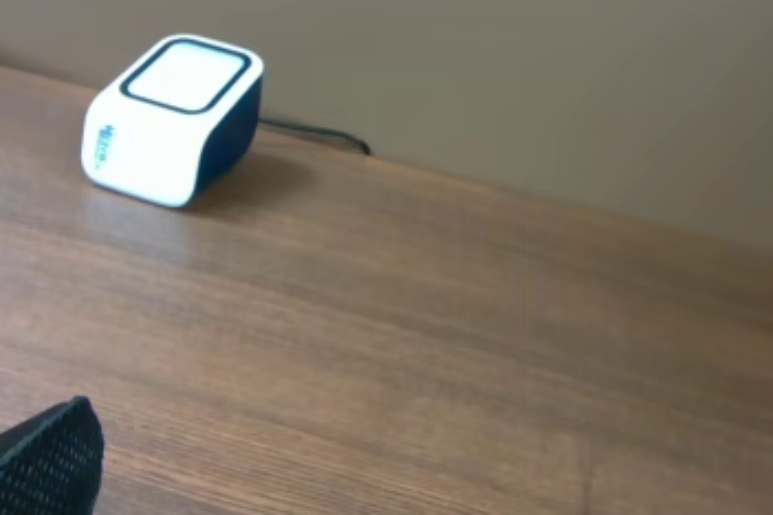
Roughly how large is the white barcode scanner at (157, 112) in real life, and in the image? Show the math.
Real span ≈ 10.8 cm
Edges: (99, 95), (248, 141)
Span in pixels = √((248 − 99)² + (141 − 95)²) = 156 px
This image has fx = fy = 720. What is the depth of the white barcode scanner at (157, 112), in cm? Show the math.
Depth = focal length × real span / span in pixels = 720 × 10.8 / 156 = 49.8 cm
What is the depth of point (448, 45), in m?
0.594
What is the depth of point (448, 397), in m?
0.384
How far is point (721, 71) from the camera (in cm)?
56.5
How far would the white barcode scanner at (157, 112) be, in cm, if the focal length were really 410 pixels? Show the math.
Depth = focal length × real span / span in pixels = 410 × 10.8 / 156 = 28.4 cm
